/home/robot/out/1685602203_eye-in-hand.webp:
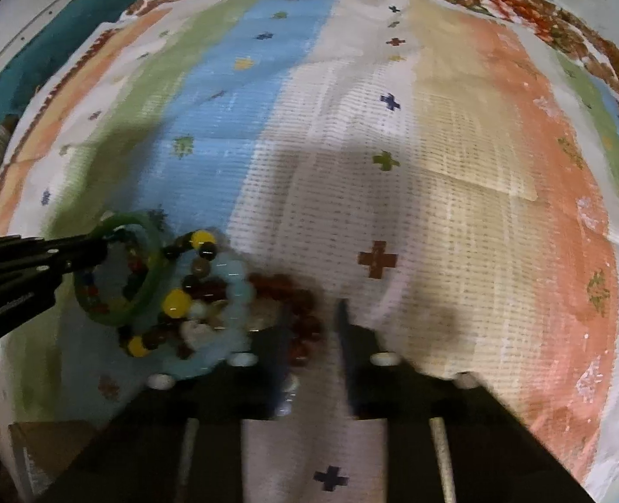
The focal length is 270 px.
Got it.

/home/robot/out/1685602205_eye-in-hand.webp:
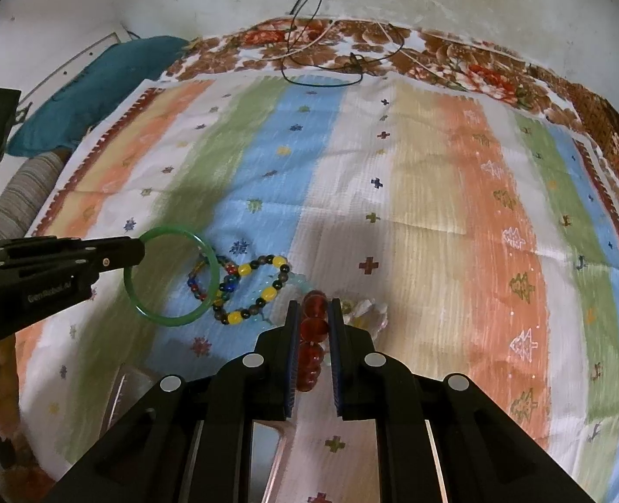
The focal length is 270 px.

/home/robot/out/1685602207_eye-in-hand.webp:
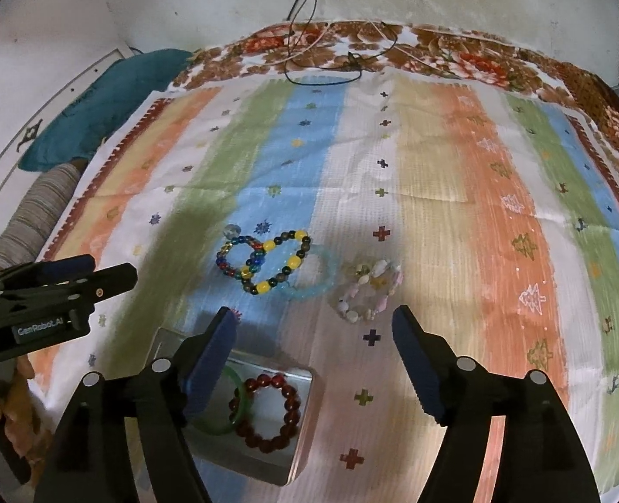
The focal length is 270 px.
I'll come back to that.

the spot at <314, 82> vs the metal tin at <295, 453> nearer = The metal tin at <295, 453>
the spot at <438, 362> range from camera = 7.6 centimetres
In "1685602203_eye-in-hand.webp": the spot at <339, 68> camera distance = 18.2 centimetres
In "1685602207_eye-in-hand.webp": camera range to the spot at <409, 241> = 27.7 centimetres
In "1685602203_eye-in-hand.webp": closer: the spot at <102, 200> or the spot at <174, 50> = The spot at <102, 200>
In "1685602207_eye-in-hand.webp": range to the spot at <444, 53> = 51.8 centimetres
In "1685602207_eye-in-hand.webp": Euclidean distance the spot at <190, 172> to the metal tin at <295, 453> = 42.7 centimetres
